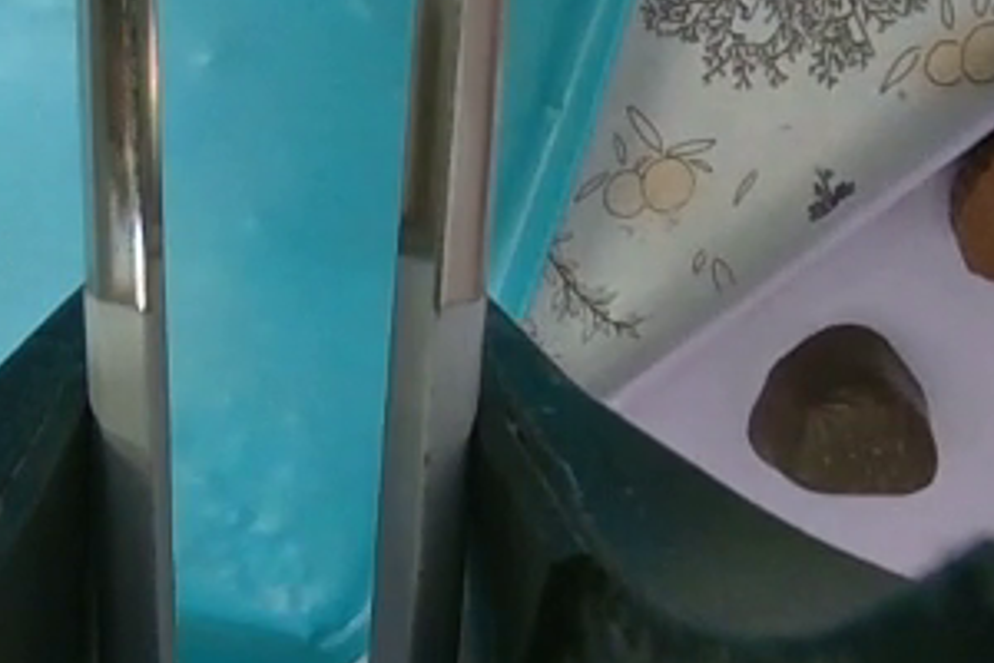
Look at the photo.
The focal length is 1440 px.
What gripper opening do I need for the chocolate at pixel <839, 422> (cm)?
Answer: 2.9 cm.
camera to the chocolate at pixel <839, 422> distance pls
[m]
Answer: 0.248 m.
